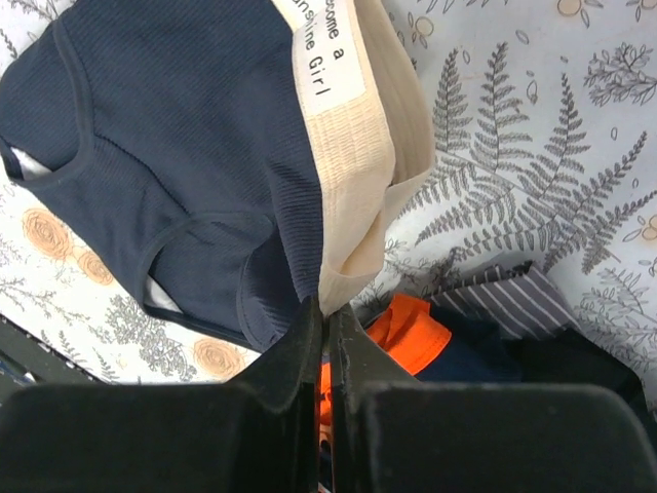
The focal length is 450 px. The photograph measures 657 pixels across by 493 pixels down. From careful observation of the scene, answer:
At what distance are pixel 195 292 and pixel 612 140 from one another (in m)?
0.246

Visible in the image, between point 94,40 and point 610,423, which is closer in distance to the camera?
point 610,423

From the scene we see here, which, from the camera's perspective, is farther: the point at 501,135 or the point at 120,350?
the point at 120,350

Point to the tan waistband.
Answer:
(358, 194)

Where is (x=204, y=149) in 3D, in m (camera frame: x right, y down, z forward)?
(-0.065, -0.051, 0.235)

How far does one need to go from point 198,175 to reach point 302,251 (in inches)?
4.16

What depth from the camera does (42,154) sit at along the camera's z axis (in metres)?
0.264

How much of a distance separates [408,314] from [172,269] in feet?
0.508

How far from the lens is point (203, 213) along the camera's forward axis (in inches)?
10.23

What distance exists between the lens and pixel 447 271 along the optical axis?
0.794 feet

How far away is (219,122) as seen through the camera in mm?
226

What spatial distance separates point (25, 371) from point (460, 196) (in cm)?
40.6

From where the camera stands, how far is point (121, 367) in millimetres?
358

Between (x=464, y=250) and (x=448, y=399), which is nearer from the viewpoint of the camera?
(x=448, y=399)

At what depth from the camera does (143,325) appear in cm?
32.6

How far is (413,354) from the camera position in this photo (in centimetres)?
22.0

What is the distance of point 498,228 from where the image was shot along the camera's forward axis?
0.224 m

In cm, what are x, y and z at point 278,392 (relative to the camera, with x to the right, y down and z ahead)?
(-0.8, 2.4, 7.1)
